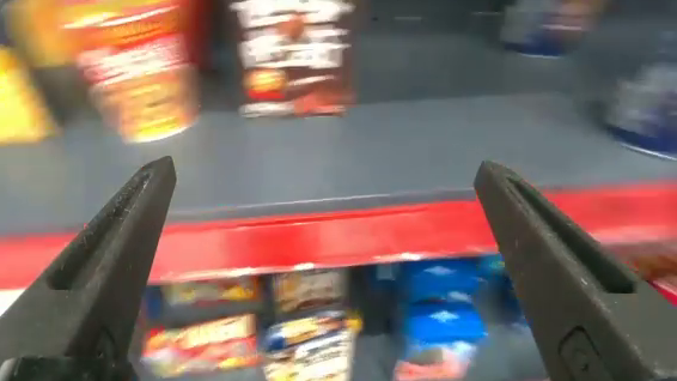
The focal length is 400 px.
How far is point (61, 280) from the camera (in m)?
0.079
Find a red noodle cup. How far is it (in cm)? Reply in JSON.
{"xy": [139, 56], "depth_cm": 27.3}
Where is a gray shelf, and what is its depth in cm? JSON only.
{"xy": [391, 153], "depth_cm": 31.1}
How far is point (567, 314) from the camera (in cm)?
8.0
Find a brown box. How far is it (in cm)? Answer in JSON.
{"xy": [293, 46], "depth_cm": 30.0}
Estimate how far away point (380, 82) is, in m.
0.393
